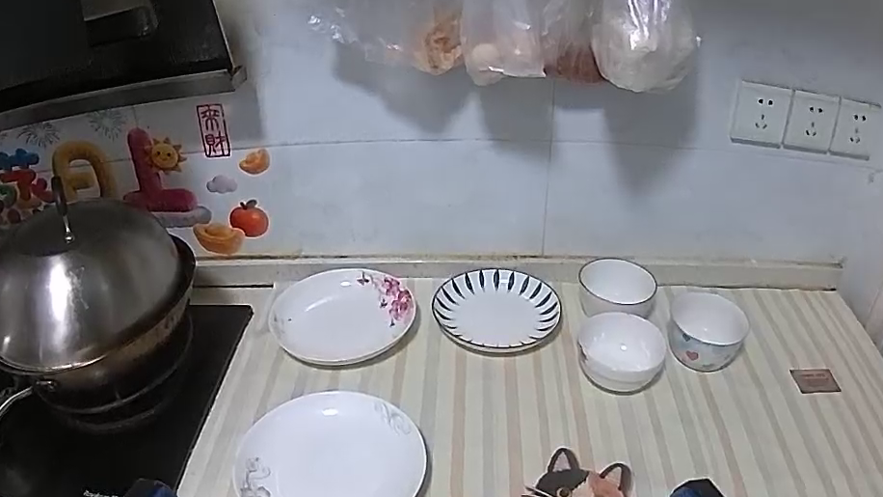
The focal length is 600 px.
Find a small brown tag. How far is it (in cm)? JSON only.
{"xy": [815, 380], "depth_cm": 76.3}
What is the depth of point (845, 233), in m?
0.872
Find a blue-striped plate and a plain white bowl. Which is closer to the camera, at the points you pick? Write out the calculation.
Blue-striped plate: at (496, 311), depth ≈ 91.4 cm
Plain white bowl: at (622, 351), depth ≈ 79.8 cm
Comparison: 79.8 < 91.4
Answer: plain white bowl
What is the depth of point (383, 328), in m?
0.893
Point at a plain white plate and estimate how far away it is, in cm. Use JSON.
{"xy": [331, 464], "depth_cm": 69.8}
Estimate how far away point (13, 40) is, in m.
0.506
